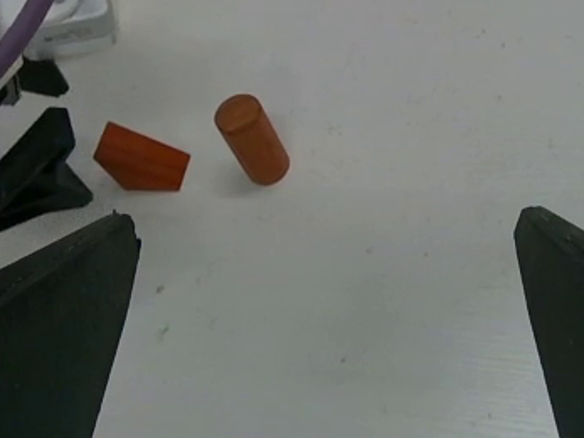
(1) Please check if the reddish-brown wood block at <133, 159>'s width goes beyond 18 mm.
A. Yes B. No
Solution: A.
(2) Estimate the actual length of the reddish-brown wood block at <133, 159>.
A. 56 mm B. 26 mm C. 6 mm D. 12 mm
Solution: A.
